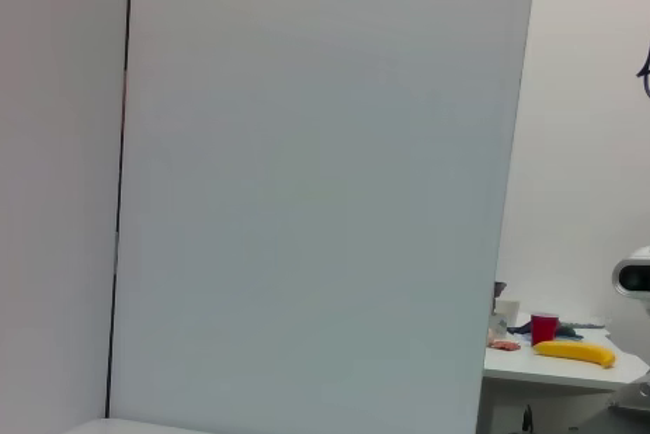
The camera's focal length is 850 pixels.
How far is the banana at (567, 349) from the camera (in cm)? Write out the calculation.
Actual span: about 16.7 cm
Edge pixels: (539, 344), (616, 359)
Span in the image = sqrt((616 - 539)^2 + (359 - 344)^2) = 78 px
Distance = focal length * actual span / span in the image = 850 * 16.7 / 78 = 182.0 cm
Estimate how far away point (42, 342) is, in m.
0.807
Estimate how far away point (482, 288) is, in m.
0.833
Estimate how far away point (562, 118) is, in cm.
243.7
